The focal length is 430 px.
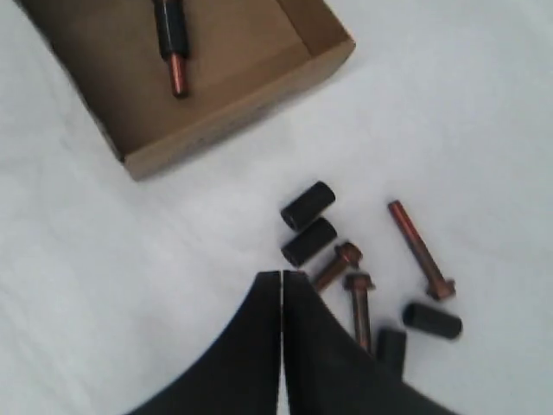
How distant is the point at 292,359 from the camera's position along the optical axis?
0.298 ft

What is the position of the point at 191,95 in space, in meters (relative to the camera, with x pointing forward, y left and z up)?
(0.285, 0.057, 0.062)

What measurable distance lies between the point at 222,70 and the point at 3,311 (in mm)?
197

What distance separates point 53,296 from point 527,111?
0.365 meters

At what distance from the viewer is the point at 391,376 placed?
0.069m

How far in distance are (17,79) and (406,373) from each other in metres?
0.313

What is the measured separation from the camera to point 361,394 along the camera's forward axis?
0.206ft

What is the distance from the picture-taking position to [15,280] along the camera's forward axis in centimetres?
24.7

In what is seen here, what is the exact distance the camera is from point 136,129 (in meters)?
0.274

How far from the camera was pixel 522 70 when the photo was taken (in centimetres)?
35.0

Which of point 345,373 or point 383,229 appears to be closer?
point 345,373

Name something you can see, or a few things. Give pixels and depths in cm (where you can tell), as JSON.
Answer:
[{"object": "box", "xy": [234, 96]}, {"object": "sleeves", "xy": [308, 205], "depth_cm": 27.6}]

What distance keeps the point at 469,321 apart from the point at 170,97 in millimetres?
259

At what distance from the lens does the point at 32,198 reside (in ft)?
0.838

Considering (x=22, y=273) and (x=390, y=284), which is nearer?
(x=22, y=273)

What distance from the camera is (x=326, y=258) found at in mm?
291

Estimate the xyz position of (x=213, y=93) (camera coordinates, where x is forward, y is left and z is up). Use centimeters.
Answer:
(28.9, 4.3, 6.4)

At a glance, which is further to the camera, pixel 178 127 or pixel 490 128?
pixel 490 128
